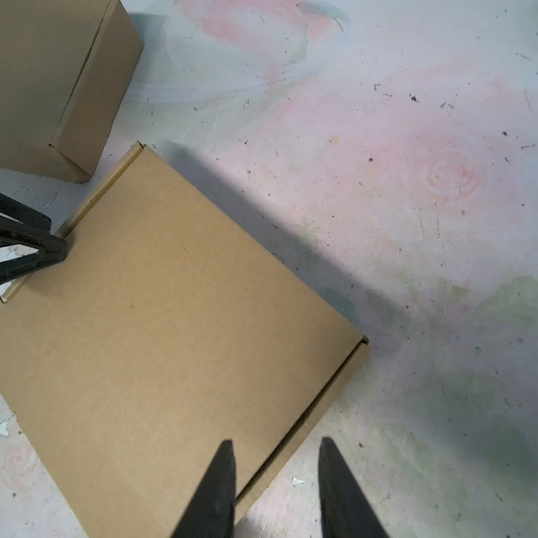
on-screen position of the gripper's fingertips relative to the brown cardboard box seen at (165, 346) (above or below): Below
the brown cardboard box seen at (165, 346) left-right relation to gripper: Left
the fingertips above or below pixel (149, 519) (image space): Above
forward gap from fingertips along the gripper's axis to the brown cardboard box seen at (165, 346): 3 inches
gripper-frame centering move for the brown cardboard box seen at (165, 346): Left 2 inches; down 1 inch
